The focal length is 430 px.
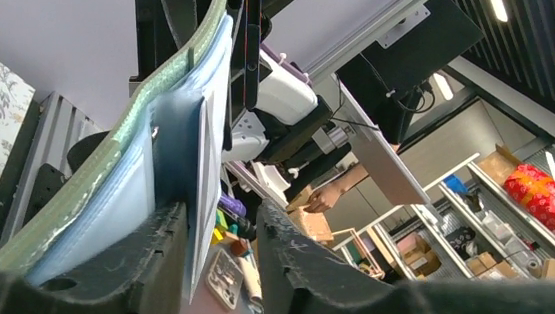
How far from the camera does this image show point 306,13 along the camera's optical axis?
2.524 feet

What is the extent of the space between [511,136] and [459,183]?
0.823m

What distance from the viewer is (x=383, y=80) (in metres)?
0.958

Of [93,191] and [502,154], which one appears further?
[502,154]

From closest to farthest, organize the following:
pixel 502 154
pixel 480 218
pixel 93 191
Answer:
pixel 93 191 → pixel 480 218 → pixel 502 154

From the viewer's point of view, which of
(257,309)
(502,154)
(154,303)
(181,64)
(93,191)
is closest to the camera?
(154,303)

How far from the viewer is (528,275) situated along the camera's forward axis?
356.1 cm

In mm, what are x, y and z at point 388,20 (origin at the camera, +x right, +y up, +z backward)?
(200, 250, -810)

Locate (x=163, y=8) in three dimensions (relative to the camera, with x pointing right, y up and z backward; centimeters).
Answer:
(-5.8, 7.5, -21.2)

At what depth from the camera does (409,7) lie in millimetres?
802

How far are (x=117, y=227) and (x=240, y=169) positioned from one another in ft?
4.229

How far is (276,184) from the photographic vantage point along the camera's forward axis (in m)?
1.533

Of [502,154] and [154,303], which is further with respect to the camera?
[502,154]

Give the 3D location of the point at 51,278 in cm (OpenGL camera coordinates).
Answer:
(-4.2, -2.3, -7.6)

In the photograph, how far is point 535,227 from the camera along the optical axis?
366.0cm

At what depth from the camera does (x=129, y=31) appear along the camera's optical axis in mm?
701

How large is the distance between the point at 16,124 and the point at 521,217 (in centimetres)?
403.3

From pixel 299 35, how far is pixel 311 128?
0.807 ft

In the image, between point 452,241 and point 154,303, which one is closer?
point 154,303

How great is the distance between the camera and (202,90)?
119mm

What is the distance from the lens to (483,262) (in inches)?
148.83

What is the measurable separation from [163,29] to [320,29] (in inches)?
23.80

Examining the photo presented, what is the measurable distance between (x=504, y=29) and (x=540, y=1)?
1.785ft
